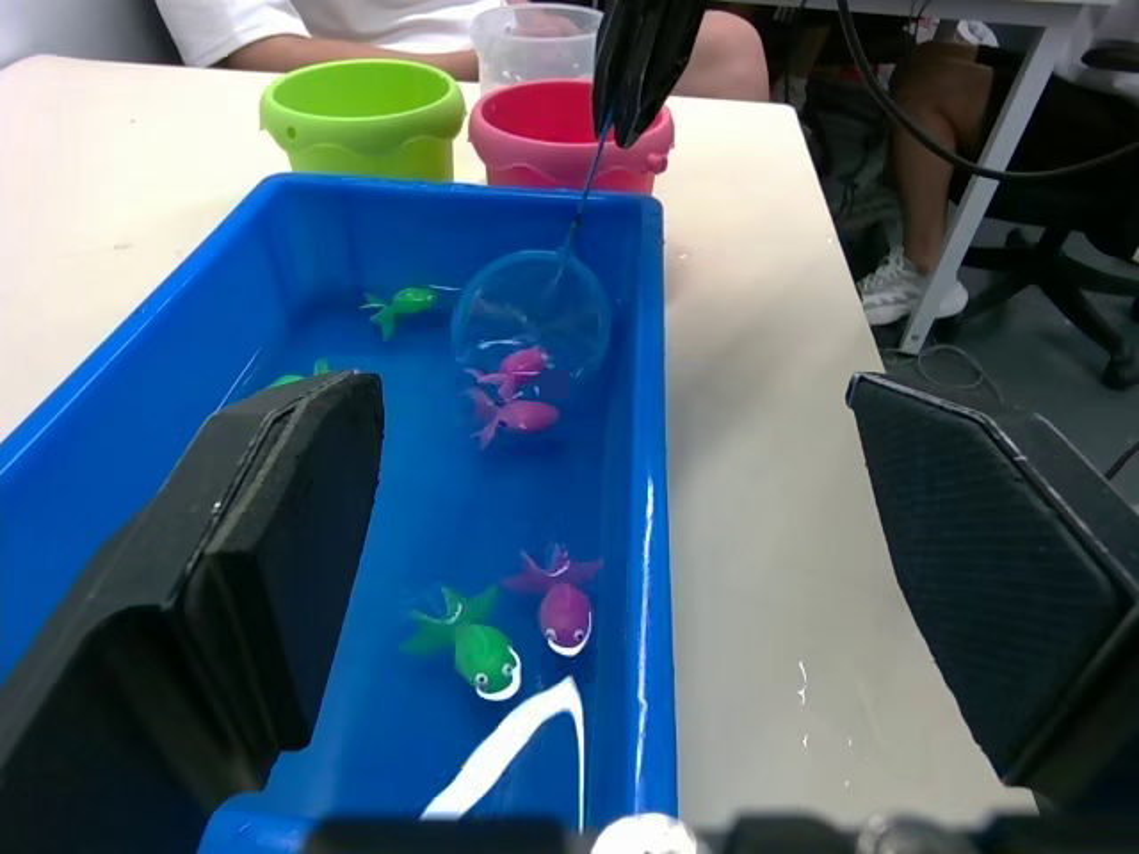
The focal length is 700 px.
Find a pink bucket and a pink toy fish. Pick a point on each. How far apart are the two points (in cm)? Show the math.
Pink bucket: pixel (527, 114), depth ≈ 41.5 cm
Pink toy fish: pixel (520, 417), depth ≈ 28.9 cm
Gap across the image ≈ 18.2 cm
Depth gap = 41.5 − 28.9 = 12.6 cm
Distance = √(gap across the image² + depth gap²) = √(18.2² + 12.6²) = 22.1 cm
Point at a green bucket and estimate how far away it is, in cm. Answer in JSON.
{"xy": [349, 132], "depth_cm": 35.3}
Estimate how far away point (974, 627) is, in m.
0.071
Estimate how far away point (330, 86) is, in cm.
43.1
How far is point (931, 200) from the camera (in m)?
1.327
